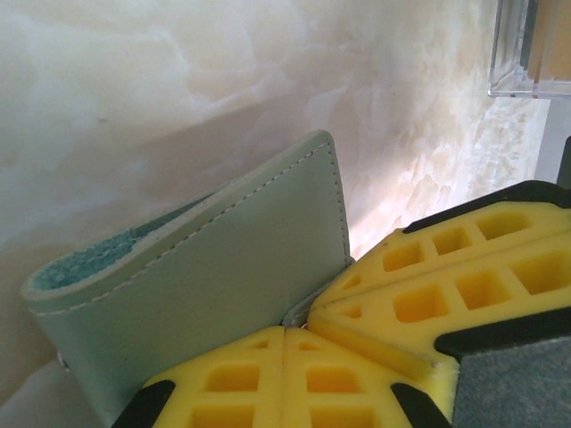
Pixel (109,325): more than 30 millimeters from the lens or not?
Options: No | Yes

Yes

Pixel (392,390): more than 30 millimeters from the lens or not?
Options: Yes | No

Yes

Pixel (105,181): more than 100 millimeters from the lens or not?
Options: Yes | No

No

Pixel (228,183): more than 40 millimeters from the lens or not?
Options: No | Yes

Yes

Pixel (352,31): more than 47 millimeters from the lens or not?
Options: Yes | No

Yes

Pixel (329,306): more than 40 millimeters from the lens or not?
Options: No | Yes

Yes

